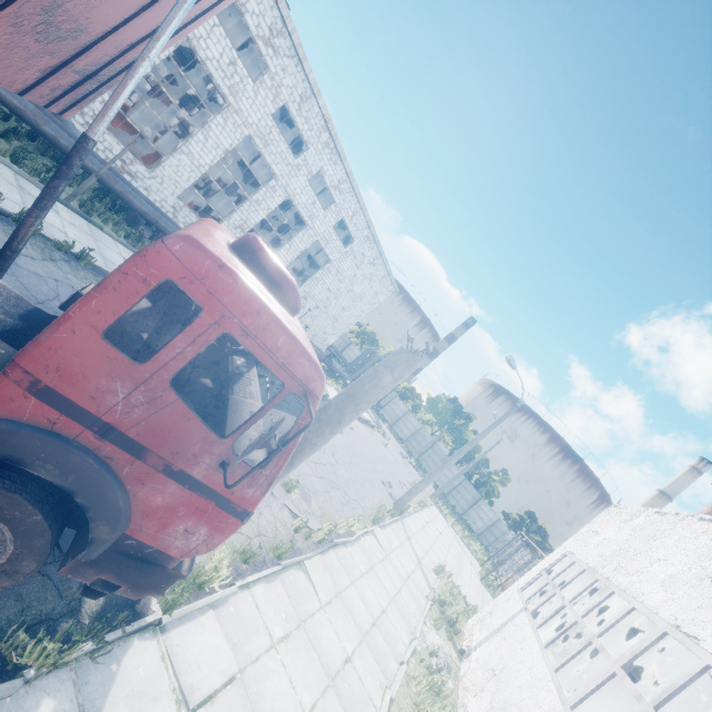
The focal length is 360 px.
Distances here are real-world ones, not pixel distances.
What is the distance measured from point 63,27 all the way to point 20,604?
205 inches

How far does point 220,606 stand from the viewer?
5375 millimetres

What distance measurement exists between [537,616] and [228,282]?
1645 centimetres

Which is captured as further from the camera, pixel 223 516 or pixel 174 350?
pixel 223 516

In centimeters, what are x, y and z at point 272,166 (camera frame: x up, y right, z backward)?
(1107, -490, -2078)

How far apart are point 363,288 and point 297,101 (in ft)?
58.3

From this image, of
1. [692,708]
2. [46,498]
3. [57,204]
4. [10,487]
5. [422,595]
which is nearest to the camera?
[10,487]

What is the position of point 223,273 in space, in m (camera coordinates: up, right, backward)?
(0.61, -0.98, -2.62)

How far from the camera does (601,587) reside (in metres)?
13.9

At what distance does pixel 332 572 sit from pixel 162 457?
24.6 ft

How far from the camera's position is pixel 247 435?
3.80 meters

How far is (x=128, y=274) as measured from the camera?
2408 mm

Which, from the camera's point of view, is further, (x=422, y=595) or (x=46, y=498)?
(x=422, y=595)

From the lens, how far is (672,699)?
5.27m

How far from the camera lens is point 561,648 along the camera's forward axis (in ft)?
44.8

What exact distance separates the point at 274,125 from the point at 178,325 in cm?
2032

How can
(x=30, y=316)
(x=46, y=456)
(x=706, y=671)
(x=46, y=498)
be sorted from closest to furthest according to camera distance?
(x=46, y=456)
(x=46, y=498)
(x=30, y=316)
(x=706, y=671)

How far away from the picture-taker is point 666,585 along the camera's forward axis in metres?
7.49

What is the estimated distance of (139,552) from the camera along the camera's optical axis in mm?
3240

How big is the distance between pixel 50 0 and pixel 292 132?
104 feet

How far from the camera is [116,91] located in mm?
3057

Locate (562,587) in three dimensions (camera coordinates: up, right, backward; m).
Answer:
(-7.35, 6.54, -11.28)

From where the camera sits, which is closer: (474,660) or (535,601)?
(474,660)
